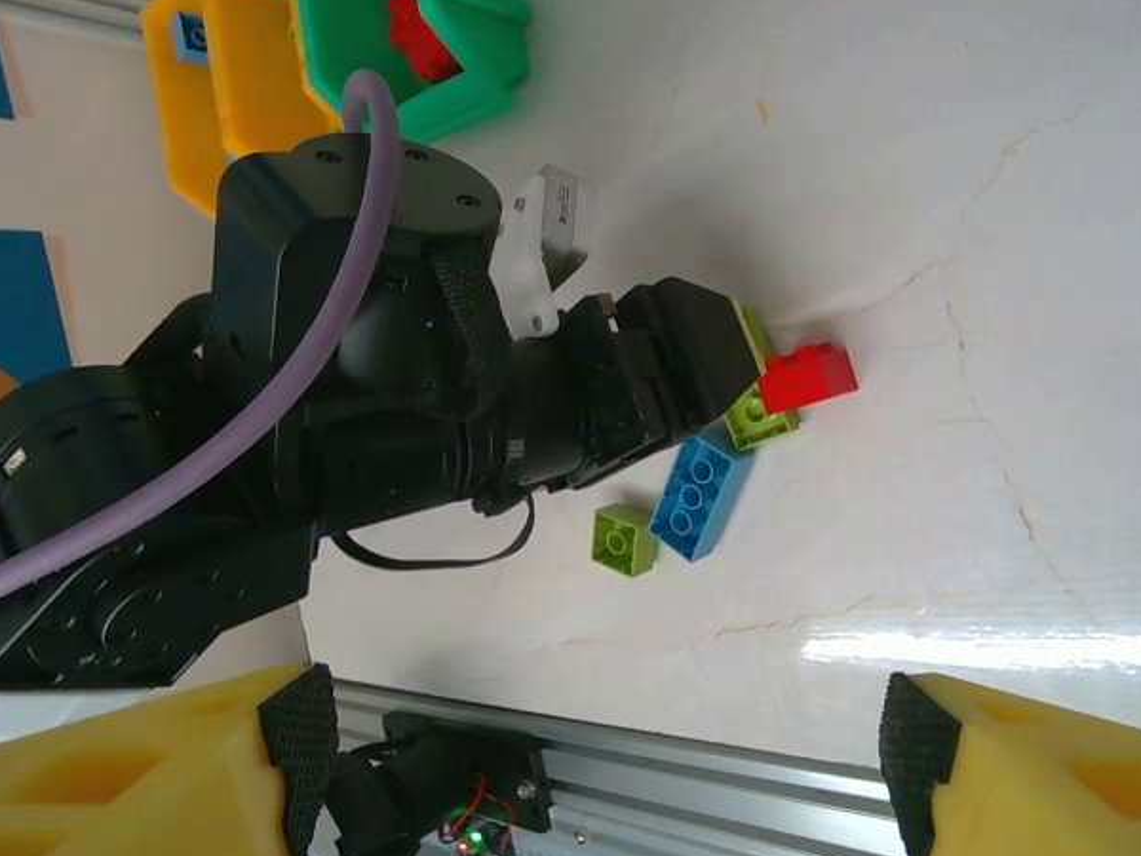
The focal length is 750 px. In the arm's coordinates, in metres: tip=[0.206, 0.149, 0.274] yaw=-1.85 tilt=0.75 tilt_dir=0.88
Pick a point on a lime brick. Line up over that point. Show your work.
Lime brick: at (759, 419)
Where the gripper would land: (1049, 430)
Offset right in the image ≈ -0.122 m
Offset up in the image ≈ -0.008 m
Image right, in the arm's axes = (cos(yaw), sin(yaw)) = (cos(-1.85), sin(-1.85)) = (-0.276, -0.961)
Image up, in the arm's axes = (-sin(yaw), cos(yaw)) = (0.961, -0.276)
Move = offset right × image right + offset up × image up = -0.122 × (-0.276, -0.961) + (-0.008) × (0.961, -0.276) = (0.026, 0.119) m
Goal = tip + move = (0.206, 0.149) + (0.026, 0.119) = (0.232, 0.268) m
Distance to move = √(0.026² + 0.119²) = 0.122 m
Lined up to begin with (within 0.02 m)? 0.122 ≥ 0.02, so no
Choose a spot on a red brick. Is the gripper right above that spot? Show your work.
Red brick: at (811, 375)
Where the gripper would land: (1049, 430)
Offset right in the image ≈ -0.086 m
Offset up in the image ≈ 0.017 m
Image right, in the arm's axes = (cos(yaw), sin(yaw)) = (cos(-1.85), sin(-1.85)) = (-0.276, -0.961)
Image up, in the arm's axes = (-sin(yaw), cos(yaw)) = (0.961, -0.276)
Move = offset right × image right + offset up × image up = -0.086 × (-0.276, -0.961) + 0.017 × (0.961, -0.276) = (0.040, 0.078) m
Goal = tip + move = (0.206, 0.149) + (0.040, 0.078) = (0.246, 0.227) m
Distance to move = √(0.040² + 0.078²) = 0.088 m
Lined up (within 0.02 m)? 0.088 ≥ 0.02, so no
